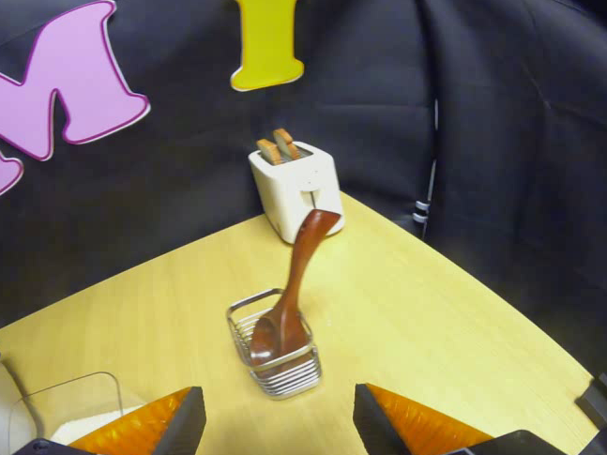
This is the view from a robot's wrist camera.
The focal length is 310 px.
Q: Point to the brown wooden spoon, then give the depth in meters.
A: <295, 282>, 0.28 m
Q: What depth would a depth sensor at the camera report for the white toaster in meters? A rough figure will do. Leave out the unit.
A: 0.50
Q: depth check: point <394, 98> beyond the yellow wooden table at pixel <417, 325>?
A: Yes
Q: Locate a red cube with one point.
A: Red cube not found
